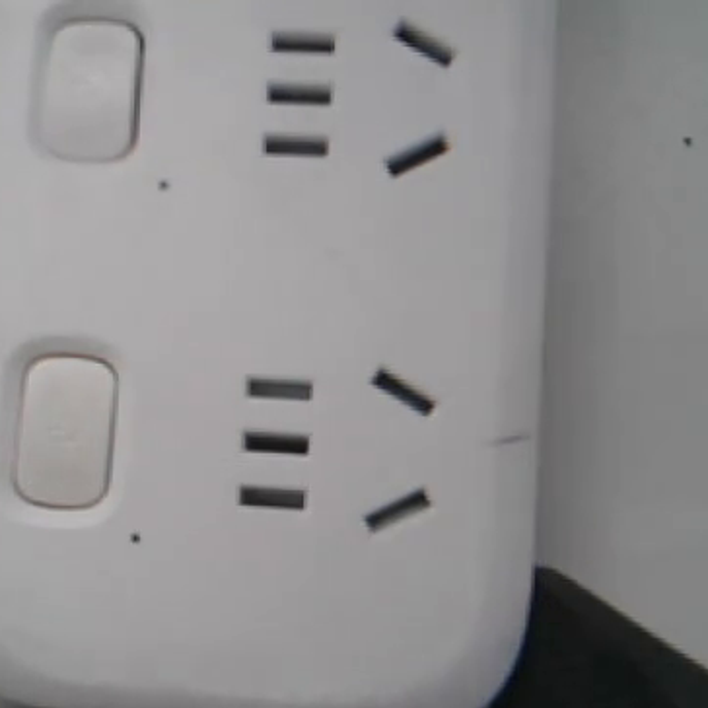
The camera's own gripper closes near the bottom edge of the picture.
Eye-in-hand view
the switch at (88, 107) L-R distance from jaws:
Left: 0.7 in
end effector to the switch at (88, 107) axial:
0.9 in
